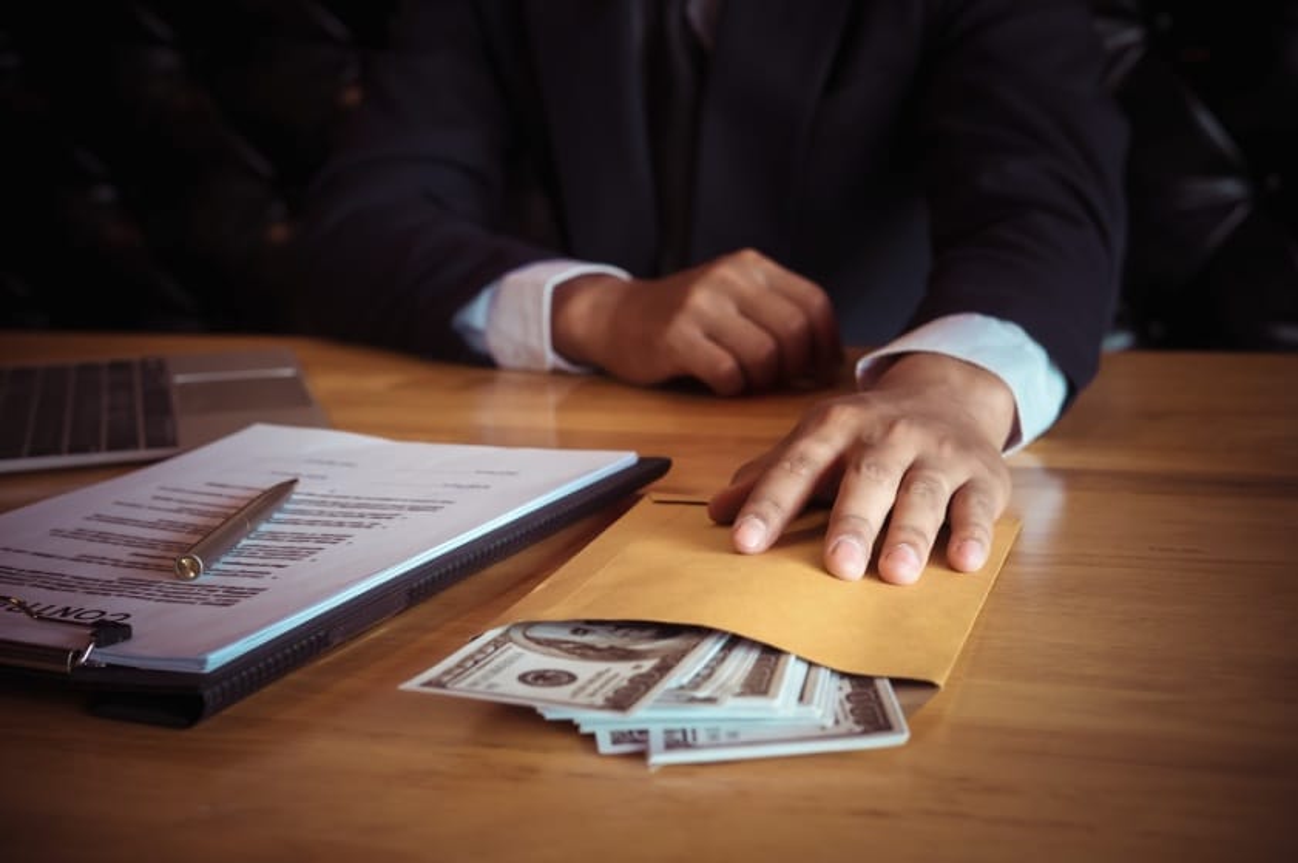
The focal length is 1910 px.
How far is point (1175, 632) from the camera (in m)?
0.598
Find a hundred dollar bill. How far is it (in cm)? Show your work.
Location: (571, 664)
Endpoints: (402, 686), (726, 636)
Size in pixels = √((726 − 402)² + (686 − 636)²) = 328 px
True size ≈ 9.5 cm
Depth = focal length × true size ÷ size in pixels = 1910 × 9.5 ÷ 328 = 55.3 cm
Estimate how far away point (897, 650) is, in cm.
56.3
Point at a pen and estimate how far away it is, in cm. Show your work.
Location: (232, 531)
Endpoints: (176, 576), (295, 479)
Size in pixels = √((295 − 176)² + (576 − 479)²) = 154 px
True size ≈ 5.1 cm
Depth = focal length × true size ÷ size in pixels = 1910 × 5.1 ÷ 154 = 63.3 cm
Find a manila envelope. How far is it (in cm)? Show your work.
Location: (770, 593)
Endpoints: (557, 570), (970, 621)
Size in pixels = √((970 − 557)² + (621 − 570)²) = 416 px
True size ≈ 13.0 cm
Depth = focal length × true size ÷ size in pixels = 1910 × 13.0 ÷ 416 = 59.7 cm
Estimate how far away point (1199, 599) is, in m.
0.626
